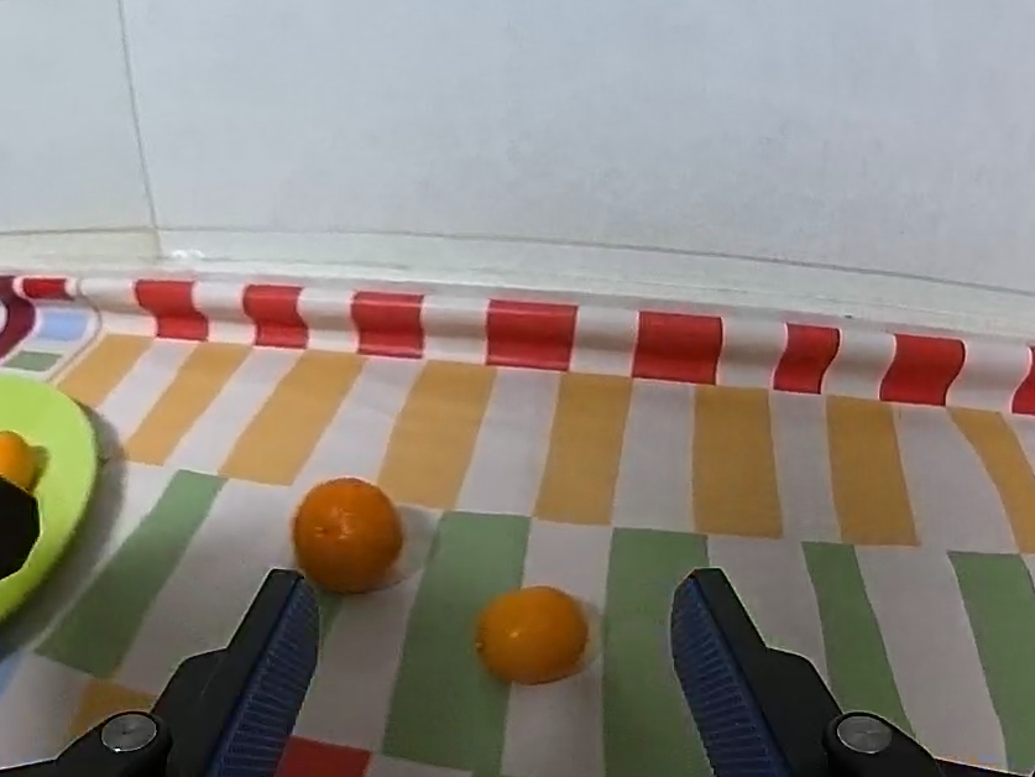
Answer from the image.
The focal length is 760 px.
Is the large orange at (349, 523) narrow enough for a parallel gripper with a 6 cm stroke? Return JSON.
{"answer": true}
Right or left? Which way must the large orange at (349, 523) be moved for it to appear horizontally centred in the photo? Return JSON.
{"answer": "right"}
